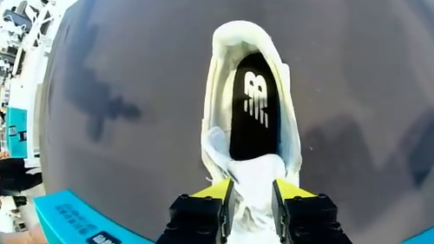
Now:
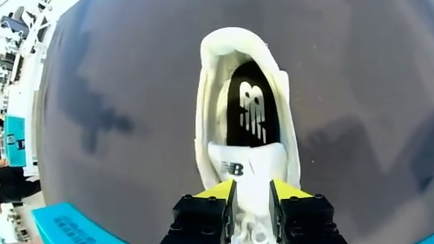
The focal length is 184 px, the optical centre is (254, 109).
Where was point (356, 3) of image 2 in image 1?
[355, 4]
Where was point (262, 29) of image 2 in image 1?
[265, 25]
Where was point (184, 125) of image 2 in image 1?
[189, 114]
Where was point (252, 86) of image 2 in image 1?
[256, 75]
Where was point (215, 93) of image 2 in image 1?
[222, 80]
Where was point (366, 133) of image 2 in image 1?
[361, 127]
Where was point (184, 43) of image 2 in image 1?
[191, 38]
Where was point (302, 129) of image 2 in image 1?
[301, 124]
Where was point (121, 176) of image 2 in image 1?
[126, 164]
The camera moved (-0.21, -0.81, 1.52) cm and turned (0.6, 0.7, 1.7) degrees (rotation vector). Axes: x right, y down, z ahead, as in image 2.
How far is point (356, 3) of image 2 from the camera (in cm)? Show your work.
Same point in image 1: (355, 4)
Lens distortion: too large to triangulate
Depth by eye ≈ 22.8 cm
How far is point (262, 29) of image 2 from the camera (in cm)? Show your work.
Same point in image 1: (265, 25)
Lens distortion: too large to triangulate
Depth by eye ≈ 23.5 cm
